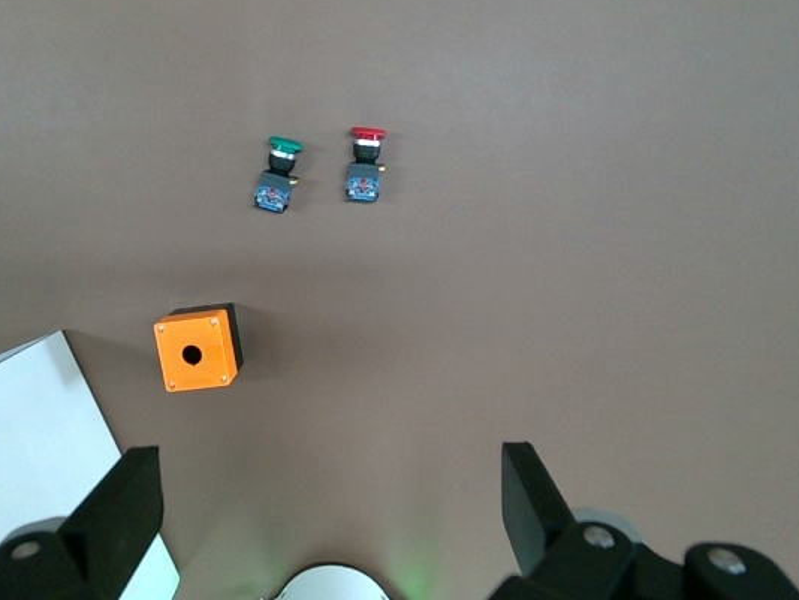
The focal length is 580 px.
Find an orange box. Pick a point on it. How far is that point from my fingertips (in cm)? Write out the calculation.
Where the fingertips would meet: at (331, 454), depth: about 16.4 cm
Orange box: at (198, 338), depth: about 62.0 cm
Forward = object depth - fingertip depth = 62.0 - 16.4 = 45.6 cm
Right of the fingertips: about -17.3 cm
Down from the fingertips: about 4.3 cm
Total distance = sqrt(forward^2 + right^2 + down^2) = sqrt(45.6^2 + (-17.3)^2 + 4.3^2) = 49.0 cm
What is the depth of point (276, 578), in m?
0.73
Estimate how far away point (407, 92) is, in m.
0.63
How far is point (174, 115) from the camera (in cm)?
64.6
